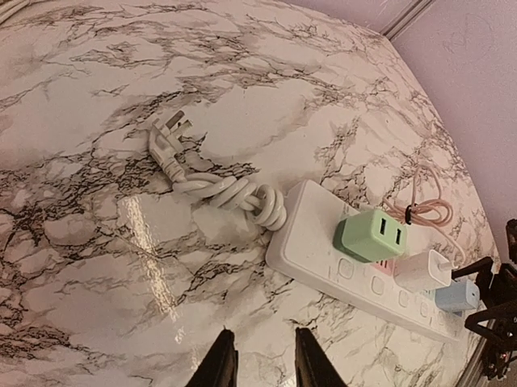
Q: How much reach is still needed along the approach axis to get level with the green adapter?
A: 100 mm.
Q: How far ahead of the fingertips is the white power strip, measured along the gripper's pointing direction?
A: 108 mm.
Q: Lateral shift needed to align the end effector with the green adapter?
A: Right by 78 mm.
